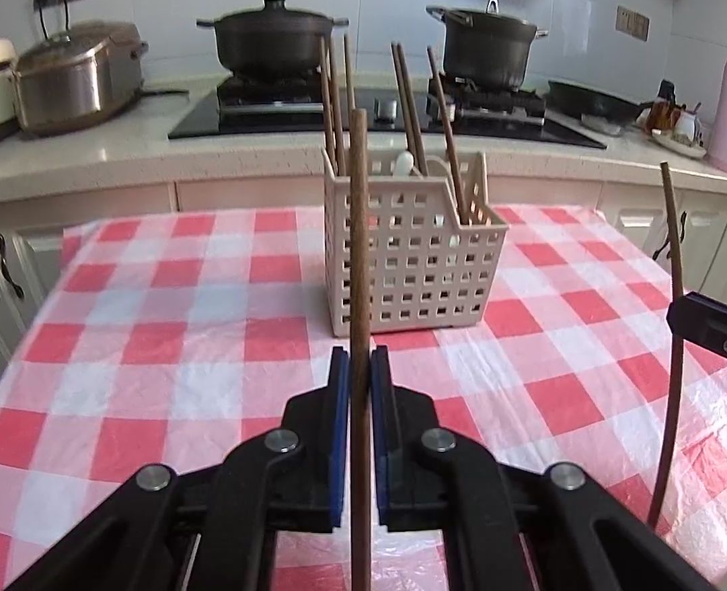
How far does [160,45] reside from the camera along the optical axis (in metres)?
0.843

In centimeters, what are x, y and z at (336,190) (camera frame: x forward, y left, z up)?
(27.9, 1.8, 7.2)

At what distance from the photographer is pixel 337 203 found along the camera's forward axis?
0.285 meters

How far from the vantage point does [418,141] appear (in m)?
0.342

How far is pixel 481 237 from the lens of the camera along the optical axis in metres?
0.323

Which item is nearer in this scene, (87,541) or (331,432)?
(87,541)

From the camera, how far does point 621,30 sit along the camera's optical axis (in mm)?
1006

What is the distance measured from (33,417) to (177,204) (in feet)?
1.251

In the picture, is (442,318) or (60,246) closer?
(442,318)

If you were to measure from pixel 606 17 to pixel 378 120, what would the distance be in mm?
1067

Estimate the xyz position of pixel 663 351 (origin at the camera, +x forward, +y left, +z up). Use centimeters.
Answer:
(35.6, -31.8, -6.7)

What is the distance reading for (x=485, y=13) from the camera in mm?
655

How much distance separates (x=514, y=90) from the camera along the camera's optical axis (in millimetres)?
761

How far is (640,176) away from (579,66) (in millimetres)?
695

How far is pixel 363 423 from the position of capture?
0.118 m

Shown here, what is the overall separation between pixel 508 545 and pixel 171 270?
45.5cm

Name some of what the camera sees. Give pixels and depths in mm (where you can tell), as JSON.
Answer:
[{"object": "brown wooden chopstick", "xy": [358, 219]}, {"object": "white perforated utensil basket", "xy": [414, 272], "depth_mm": 332}]
